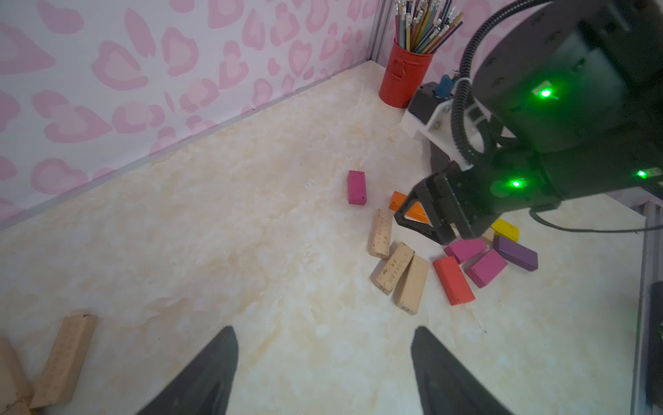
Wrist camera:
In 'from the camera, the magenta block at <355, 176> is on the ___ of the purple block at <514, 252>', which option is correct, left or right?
Left

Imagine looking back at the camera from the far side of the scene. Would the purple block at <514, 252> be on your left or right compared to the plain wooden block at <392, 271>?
Left

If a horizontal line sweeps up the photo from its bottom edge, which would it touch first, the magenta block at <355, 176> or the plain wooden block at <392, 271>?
The plain wooden block

